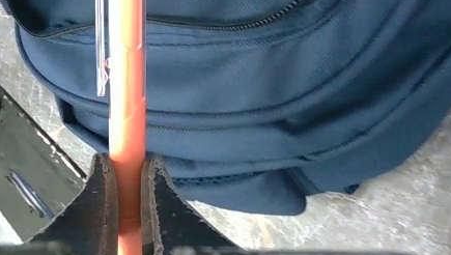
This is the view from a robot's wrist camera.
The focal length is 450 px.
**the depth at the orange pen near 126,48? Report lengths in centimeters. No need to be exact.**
roughly 13 centimeters

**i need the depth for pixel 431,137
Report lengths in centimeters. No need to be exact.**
roughly 26 centimeters

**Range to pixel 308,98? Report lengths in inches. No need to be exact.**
roughly 7 inches

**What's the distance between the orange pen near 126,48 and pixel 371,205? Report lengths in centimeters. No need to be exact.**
roughly 19 centimeters

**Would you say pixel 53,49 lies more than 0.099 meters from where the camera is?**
yes

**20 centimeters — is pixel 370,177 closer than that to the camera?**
no

